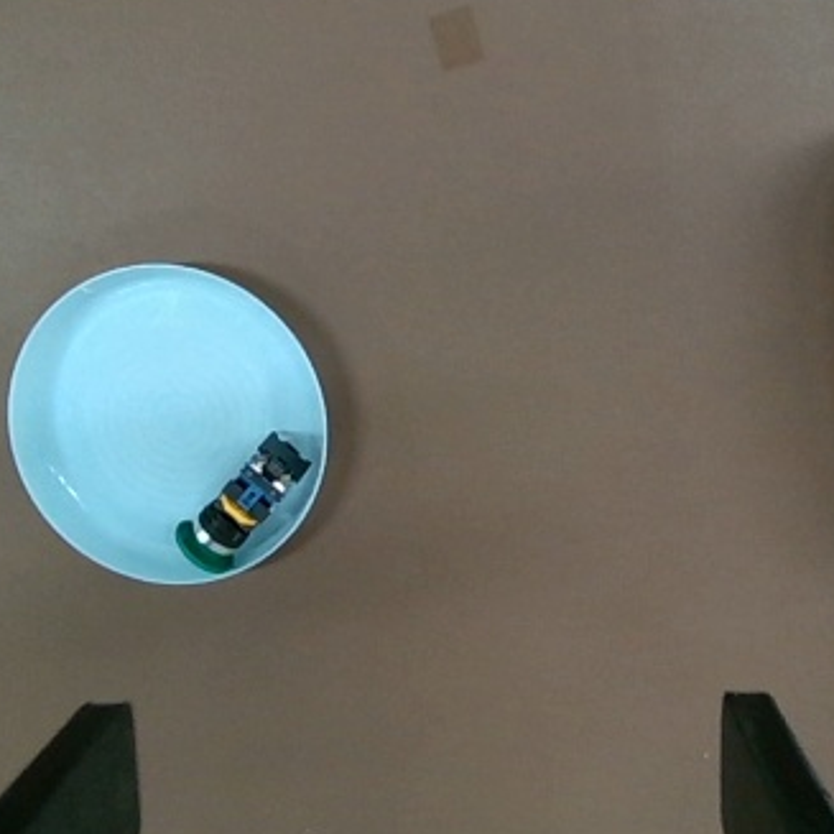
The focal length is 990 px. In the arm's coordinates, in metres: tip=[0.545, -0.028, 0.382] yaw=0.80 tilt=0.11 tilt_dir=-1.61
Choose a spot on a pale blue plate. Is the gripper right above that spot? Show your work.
Pale blue plate: at (159, 373)
Spot straight below the gripper: (537, 337)
Gap right in the image ≈ -0.217 m
Gap up in the image ≈ -0.017 m
Image right, in the arm's axes = (cos(yaw), sin(yaw)) = (cos(0.80), sin(0.80)) = (0.697, 0.717)
Image up, in the arm's axes = (-sin(yaw), cos(yaw)) = (-0.717, 0.697)
Move = gap right × image right + gap up × image up = -0.217 × (0.697, 0.717) + (-0.017) × (-0.717, 0.697) = (-0.139, -0.167) m
Goal = tip + move = (0.545, -0.028) + (-0.139, -0.167) = (0.406, -0.195) m
Length of the move = √((-0.139)² + (-0.167)²) = 0.217 m
Lined up (within 0.02 m)? 0.217 ≥ 0.02, so no
